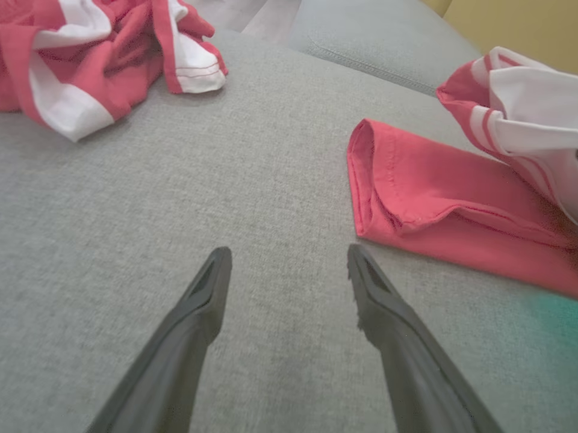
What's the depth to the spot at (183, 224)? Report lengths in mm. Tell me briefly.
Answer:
Relative to the camera, the spot at (183, 224) sits at a depth of 156 mm.
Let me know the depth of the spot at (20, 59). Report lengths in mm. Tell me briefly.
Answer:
Relative to the camera, the spot at (20, 59) sits at a depth of 144 mm.
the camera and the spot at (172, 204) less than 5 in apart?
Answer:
no
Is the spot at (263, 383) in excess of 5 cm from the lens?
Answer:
yes
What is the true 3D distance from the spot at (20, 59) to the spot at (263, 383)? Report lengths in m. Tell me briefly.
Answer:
The spot at (20, 59) and the spot at (263, 383) sit about 0.198 m from each other.
